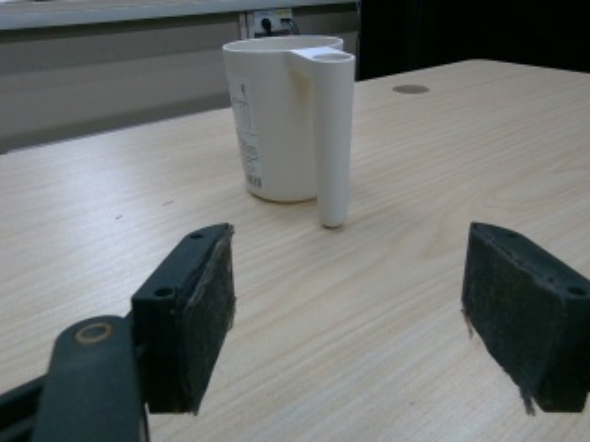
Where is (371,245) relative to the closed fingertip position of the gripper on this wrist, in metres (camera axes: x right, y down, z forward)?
(0.027, 0.006, 0.110)

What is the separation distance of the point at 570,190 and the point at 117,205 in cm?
31.4

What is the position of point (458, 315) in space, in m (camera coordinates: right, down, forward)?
(0.073, 0.042, 0.173)

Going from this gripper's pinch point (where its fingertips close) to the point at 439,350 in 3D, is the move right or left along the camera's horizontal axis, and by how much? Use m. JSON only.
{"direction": "right", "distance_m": 0.042}

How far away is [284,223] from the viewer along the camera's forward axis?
25.0 cm

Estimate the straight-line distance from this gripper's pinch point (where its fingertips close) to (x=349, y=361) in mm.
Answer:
65

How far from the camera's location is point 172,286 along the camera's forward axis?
0.072m

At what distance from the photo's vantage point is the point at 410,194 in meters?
0.273

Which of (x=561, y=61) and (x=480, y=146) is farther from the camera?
(x=561, y=61)

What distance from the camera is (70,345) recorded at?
64 mm

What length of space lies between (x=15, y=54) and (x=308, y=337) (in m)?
1.479

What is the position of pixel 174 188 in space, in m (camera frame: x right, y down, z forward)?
(-0.089, -0.024, 0.304)

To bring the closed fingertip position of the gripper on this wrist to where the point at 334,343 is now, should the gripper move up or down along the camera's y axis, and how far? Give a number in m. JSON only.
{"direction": "down", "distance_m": 0.043}

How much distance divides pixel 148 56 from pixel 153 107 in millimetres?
182

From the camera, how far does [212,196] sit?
11.42 inches

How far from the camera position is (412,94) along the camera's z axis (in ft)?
1.640

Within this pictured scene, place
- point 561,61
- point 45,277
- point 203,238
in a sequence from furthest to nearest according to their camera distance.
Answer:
1. point 561,61
2. point 45,277
3. point 203,238

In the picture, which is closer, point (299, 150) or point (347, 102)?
point (347, 102)

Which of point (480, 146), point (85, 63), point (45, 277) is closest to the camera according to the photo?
point (45, 277)

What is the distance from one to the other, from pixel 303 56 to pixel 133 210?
15.6cm

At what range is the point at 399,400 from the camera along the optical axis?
0.141 meters

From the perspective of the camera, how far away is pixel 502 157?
1.037ft

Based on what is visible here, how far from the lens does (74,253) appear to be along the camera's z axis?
236 mm

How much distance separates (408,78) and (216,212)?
1.431ft

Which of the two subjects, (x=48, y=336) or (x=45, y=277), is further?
(x=45, y=277)

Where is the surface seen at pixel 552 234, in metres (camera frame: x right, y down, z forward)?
(0.148, 0.008, 0.221)

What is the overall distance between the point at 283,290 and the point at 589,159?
0.276 metres
